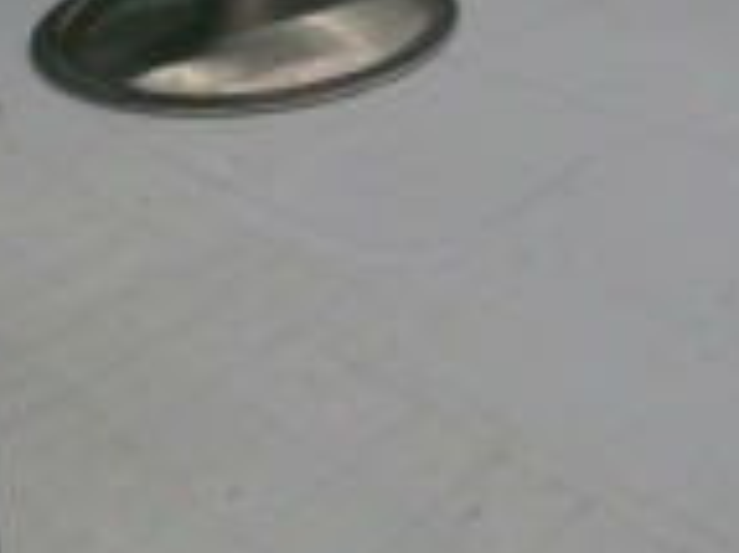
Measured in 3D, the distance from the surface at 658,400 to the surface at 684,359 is 0.016 metres.
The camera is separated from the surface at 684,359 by 0.239 metres.
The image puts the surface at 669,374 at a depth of 0.235 metres.
